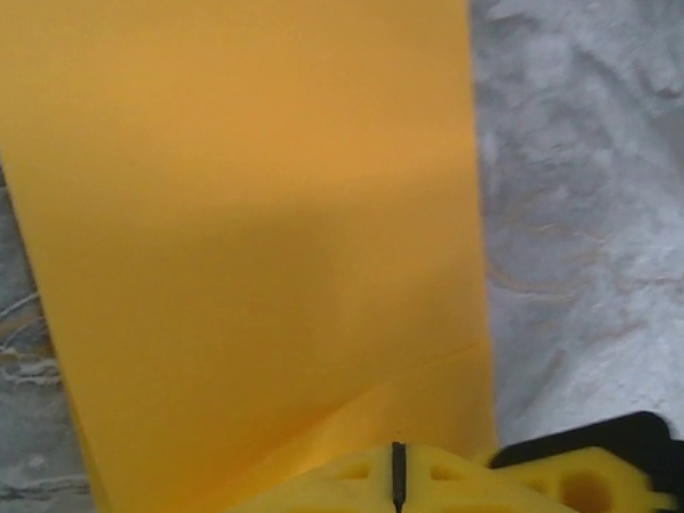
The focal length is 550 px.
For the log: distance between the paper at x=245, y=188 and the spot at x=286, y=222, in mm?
10 millimetres.
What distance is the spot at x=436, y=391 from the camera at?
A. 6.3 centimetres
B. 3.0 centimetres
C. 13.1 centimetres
C
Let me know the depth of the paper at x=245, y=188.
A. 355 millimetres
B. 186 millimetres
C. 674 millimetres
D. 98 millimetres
D
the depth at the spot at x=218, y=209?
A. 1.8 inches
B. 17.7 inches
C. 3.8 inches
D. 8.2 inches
C
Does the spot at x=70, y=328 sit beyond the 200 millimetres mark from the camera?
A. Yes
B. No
B
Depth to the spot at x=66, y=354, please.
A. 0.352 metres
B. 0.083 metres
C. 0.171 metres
B
